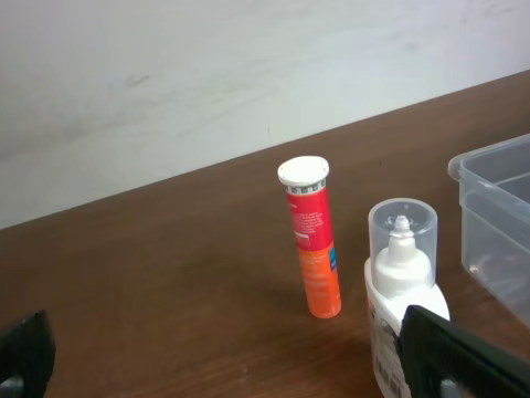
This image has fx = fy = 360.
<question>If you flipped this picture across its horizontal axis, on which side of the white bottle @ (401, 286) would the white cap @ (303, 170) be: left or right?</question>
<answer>left</answer>
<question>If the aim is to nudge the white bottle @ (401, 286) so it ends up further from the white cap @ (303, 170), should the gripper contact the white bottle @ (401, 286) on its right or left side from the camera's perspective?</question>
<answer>left</answer>
